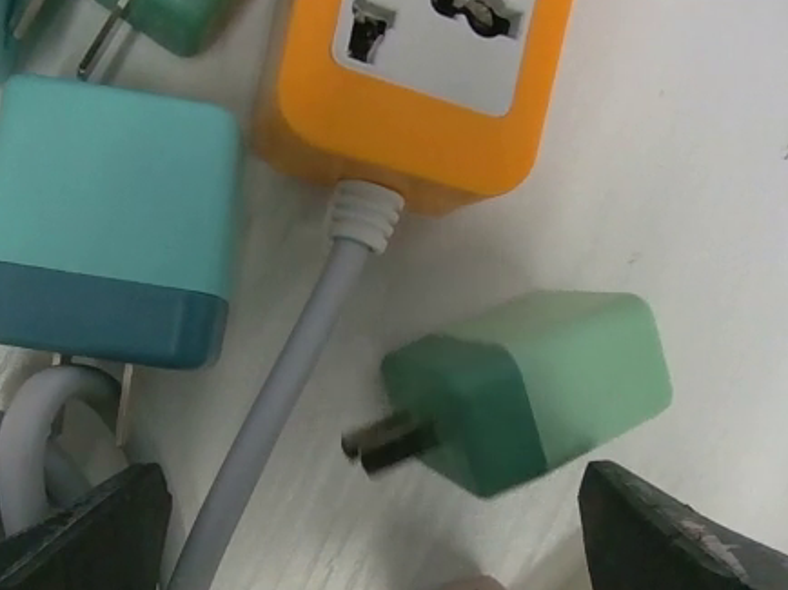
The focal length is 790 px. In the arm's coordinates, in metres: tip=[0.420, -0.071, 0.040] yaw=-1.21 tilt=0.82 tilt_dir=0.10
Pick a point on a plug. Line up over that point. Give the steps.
Plug: at (522, 387)
Spot straight below the gripper: (339, 452)
Gap right in the image: about 0.023 m
Gap up in the image: about 0.018 m
Image right, in the arm's axes = (cos(yaw), sin(yaw)) = (cos(-1.21), sin(-1.21)) = (0.353, -0.936)
Image up, in the arm's axes = (-sin(yaw), cos(yaw)) = (0.936, 0.353)
Move = gap right * image right + gap up * image up = 0.023 * (0.353, -0.936) + 0.018 * (0.936, 0.353) = (0.025, -0.015) m
Goal = tip + move = (0.420, -0.071) + (0.025, -0.015) = (0.445, -0.086) m
Length of the move = sqrt(0.025^2 + (-0.015)^2) = 0.029 m
Lined up to begin with (within 0.02 m)? 0.029 >= 0.02, so no
